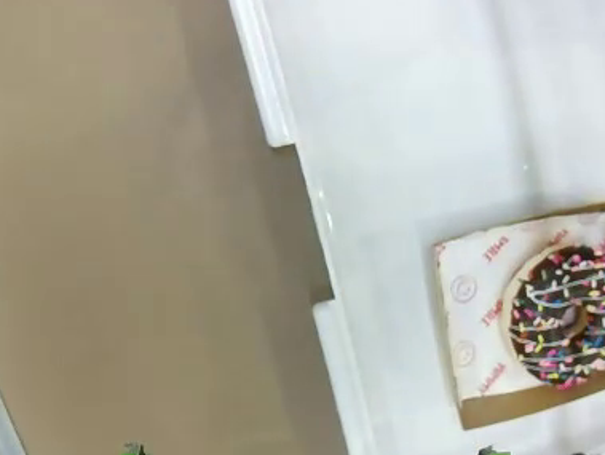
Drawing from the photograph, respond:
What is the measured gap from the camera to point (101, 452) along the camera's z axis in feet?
1.261

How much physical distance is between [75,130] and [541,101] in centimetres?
30.3

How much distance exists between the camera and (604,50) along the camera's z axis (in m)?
0.351

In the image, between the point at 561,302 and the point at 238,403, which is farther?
the point at 238,403

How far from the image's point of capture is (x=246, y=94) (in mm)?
354

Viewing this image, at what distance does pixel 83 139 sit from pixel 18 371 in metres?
0.172

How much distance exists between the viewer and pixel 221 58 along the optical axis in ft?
1.148

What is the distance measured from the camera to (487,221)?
14.39 inches

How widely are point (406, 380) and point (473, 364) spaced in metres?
0.048

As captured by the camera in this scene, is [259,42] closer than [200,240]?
Yes

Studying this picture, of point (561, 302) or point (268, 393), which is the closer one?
point (561, 302)

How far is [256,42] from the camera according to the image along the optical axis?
0.325 meters

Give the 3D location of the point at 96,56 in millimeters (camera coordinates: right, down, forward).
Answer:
(-130, -112, 347)

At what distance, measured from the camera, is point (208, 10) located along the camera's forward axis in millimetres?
345

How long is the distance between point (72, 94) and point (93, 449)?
0.251 metres

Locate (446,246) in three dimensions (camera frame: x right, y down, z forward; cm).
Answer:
(9.2, 1.1, 36.3)

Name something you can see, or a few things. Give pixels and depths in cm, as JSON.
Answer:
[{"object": "sprinkled donut", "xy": [577, 313], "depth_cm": 34.2}]

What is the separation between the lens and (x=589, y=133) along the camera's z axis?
359 mm
